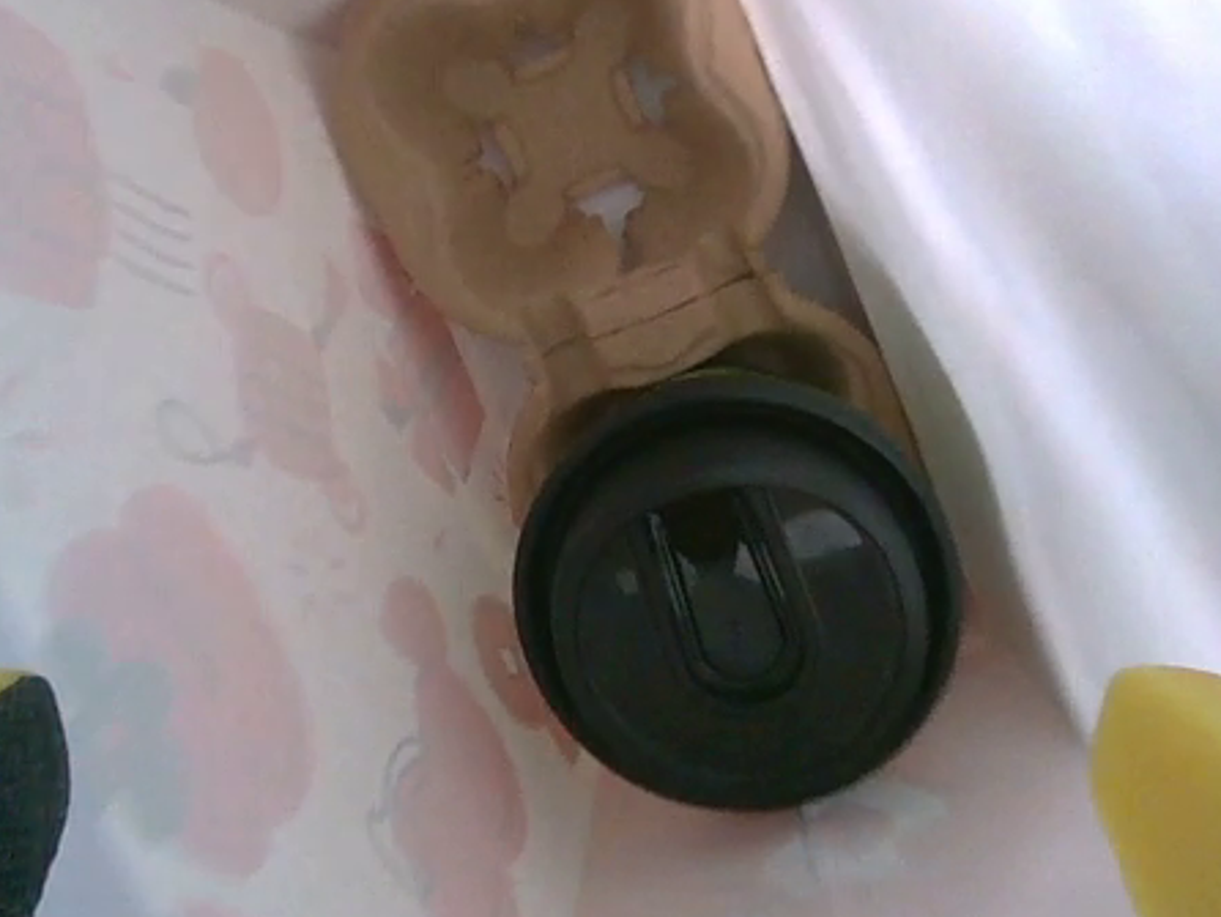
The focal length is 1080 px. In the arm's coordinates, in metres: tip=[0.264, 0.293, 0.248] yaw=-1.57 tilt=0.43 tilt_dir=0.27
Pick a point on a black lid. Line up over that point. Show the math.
Black lid: pixel (735, 570)
Going straight down, the gripper lands at: (636, 482)
Gap right in the picture ≈ 0.019 m
Gap up in the picture ≈ -0.017 m
Picture right, in the arm's axes = (cos(yaw), sin(yaw)) = (cos(-1.57), sin(-1.57)) = (0.001, -1.000)
Picture up, in the arm's axes = (-sin(yaw), cos(yaw)) = (1.000, 0.001)
Move = gap right × picture right + gap up × picture up = 0.019 × (0.001, -1.000) + (-0.017) × (1.000, 0.001) = (-0.017, -0.019) m
New position = tip + move = (0.264, 0.293) + (-0.017, -0.019) = (0.247, 0.274) m
Distance to move = √((-0.017)² + (-0.019)²) = 0.025 m
Lined up to begin with (within 0.02 m)? 0.025 ≥ 0.02, so no
